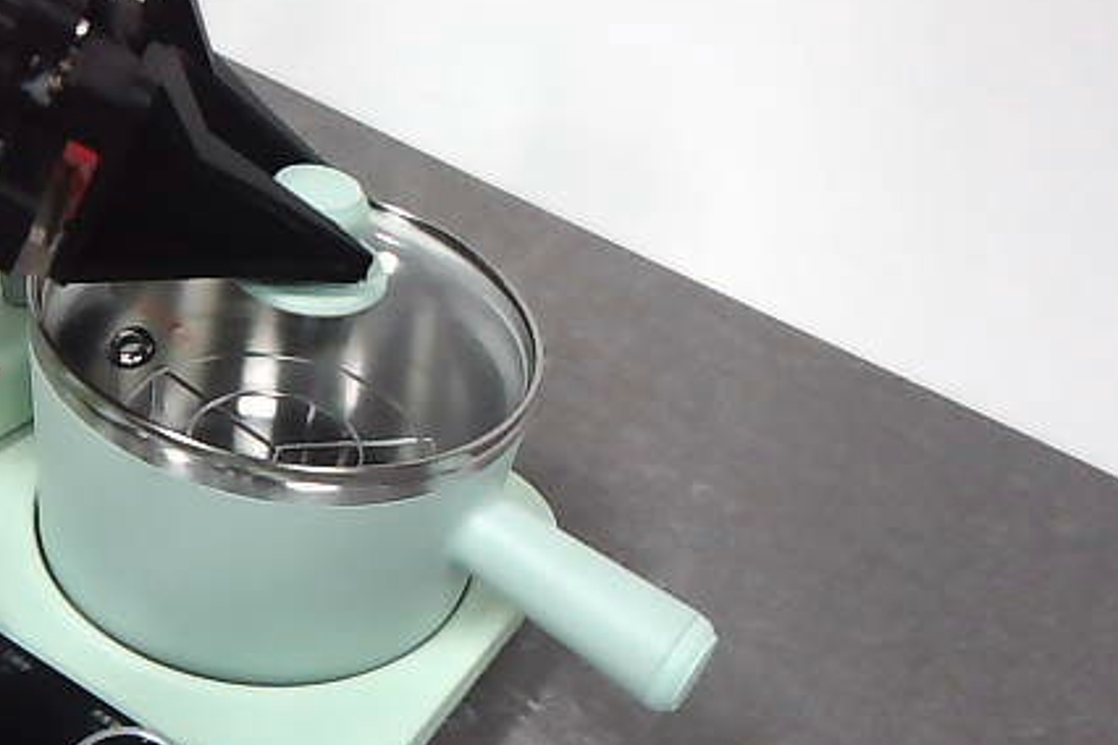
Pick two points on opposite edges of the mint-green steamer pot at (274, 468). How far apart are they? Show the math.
Physical span ≈ 15.6 cm
Edge pixels: (360, 668), (390, 208)
Span in pixels = sqrt((390 - 360)^2 + (668 - 208)^2) = 461 px
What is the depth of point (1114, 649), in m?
0.56
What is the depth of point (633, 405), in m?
0.63
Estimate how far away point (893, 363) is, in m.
0.72
